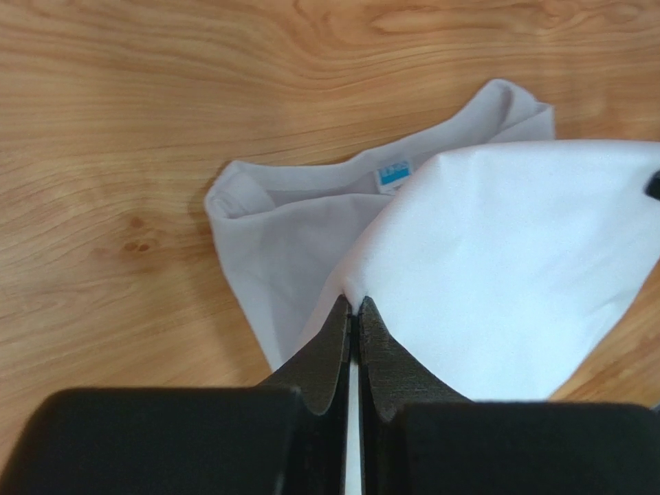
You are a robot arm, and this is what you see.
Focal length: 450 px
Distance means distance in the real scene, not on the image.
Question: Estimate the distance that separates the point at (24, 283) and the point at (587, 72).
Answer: About 0.372 meters

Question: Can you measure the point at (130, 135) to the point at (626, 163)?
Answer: About 0.226 meters

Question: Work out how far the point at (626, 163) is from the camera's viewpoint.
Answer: About 0.203 meters

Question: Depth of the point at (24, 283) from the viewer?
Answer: About 0.184 meters

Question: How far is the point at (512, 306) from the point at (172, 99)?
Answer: About 0.189 meters

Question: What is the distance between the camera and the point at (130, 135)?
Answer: About 0.195 meters

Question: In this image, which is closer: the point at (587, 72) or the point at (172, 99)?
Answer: The point at (172, 99)

